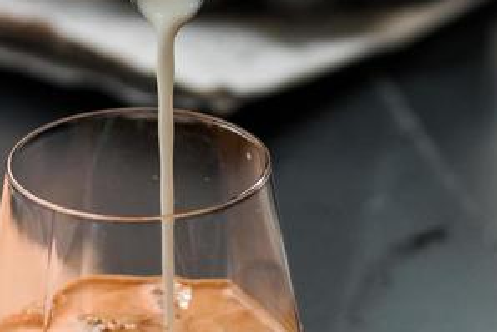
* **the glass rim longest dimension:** 0.064 meters.
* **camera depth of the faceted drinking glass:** 0.687 meters.
